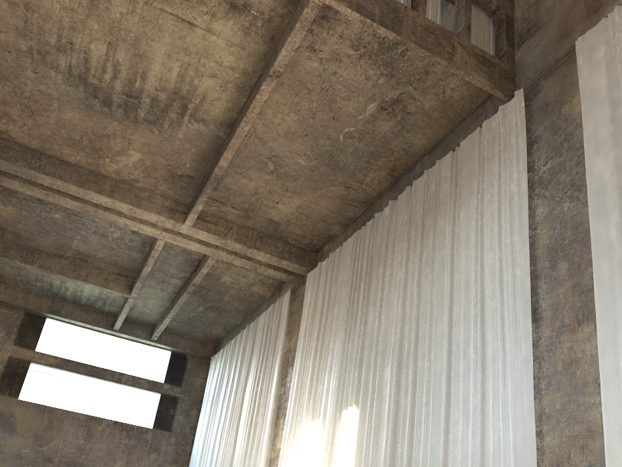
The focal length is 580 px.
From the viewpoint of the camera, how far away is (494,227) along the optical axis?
854 cm

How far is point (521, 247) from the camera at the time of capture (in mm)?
7839

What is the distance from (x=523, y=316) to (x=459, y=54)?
172 inches

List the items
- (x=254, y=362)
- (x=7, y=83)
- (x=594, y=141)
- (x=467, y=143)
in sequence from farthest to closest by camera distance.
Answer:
(x=254, y=362) > (x=7, y=83) > (x=467, y=143) > (x=594, y=141)

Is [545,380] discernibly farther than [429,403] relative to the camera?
No

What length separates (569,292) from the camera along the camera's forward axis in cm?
696

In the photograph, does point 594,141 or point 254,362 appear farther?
point 254,362

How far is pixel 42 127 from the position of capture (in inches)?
501

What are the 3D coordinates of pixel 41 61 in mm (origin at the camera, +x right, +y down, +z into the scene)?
(-4957, -3117, 11123)

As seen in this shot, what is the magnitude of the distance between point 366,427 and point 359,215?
5608 mm

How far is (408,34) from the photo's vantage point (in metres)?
9.02

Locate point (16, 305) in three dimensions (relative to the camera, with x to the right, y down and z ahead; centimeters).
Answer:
(-1047, 256, 2034)

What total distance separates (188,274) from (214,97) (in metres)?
7.75

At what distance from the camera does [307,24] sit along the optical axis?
8989mm

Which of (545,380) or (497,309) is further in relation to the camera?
(497,309)

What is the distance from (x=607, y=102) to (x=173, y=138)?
828 centimetres

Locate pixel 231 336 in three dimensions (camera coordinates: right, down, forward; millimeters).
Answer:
(-2971, 3822, 21173)

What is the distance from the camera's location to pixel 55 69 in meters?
11.2

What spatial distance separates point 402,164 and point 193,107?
432cm

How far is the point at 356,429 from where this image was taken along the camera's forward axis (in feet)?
33.2

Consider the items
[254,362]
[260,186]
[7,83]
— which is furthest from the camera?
[254,362]

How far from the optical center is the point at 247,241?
14.9 metres

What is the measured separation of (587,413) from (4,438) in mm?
18836
